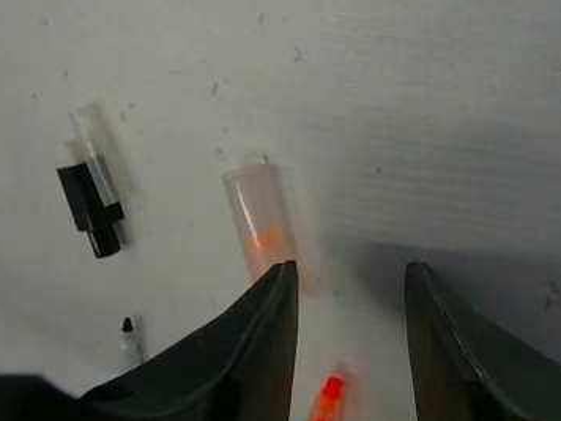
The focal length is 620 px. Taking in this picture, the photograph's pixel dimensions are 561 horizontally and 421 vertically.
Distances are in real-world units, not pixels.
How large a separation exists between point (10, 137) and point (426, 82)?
18.3 cm

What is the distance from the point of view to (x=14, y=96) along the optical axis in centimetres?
24.0

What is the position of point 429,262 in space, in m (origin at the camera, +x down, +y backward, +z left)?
(0.012, -0.146, -0.036)

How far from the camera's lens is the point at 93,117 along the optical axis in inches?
8.38

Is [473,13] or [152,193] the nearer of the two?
[473,13]

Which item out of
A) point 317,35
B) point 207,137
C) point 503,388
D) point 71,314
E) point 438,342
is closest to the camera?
point 503,388

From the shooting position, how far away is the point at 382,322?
0.533 ft

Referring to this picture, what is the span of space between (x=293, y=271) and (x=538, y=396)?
2.87 inches

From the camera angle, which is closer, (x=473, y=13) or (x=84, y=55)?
(x=473, y=13)

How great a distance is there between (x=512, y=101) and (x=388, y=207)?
41 millimetres

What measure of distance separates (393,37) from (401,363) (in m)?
0.084

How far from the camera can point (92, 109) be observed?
21.1cm

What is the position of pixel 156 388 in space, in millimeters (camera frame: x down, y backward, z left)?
(21, -78, 15)

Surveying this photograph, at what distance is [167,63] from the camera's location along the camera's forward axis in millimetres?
180

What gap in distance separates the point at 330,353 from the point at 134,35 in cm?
10.8

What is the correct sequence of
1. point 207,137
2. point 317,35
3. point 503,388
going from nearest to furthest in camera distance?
point 503,388 < point 317,35 < point 207,137

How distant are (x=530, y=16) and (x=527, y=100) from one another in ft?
0.053

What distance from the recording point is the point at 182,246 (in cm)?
20.6

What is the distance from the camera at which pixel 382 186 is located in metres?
0.147

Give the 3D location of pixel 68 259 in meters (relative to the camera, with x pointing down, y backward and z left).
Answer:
(0.019, -0.256, 0.082)

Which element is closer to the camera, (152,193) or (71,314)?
(152,193)

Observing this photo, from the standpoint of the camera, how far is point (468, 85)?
4.88 inches

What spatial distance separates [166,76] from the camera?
18.3cm
